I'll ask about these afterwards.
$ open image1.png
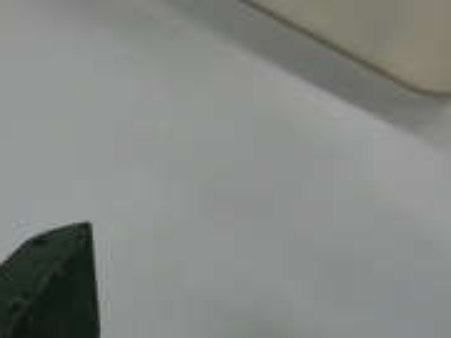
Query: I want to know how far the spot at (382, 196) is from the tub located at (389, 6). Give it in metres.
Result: 0.058 meters.
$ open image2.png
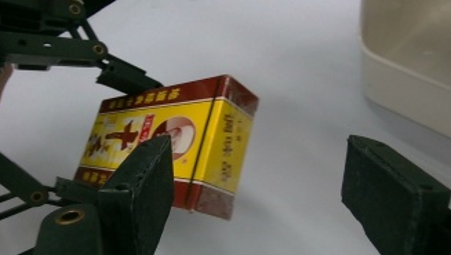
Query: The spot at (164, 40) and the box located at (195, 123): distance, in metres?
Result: 0.241 meters.
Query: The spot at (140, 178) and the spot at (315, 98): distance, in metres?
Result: 0.193 meters.
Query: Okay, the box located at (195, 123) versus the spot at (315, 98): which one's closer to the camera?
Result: The box located at (195, 123).
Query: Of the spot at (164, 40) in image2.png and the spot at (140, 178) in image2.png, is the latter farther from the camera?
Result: No.
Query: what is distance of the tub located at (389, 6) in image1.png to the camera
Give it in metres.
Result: 0.169 meters.
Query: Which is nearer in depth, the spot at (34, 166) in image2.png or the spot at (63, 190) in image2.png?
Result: The spot at (63, 190) in image2.png.
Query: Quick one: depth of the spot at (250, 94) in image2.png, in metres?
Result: 0.135 meters.
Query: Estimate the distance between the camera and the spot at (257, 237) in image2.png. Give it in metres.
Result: 0.181 meters.
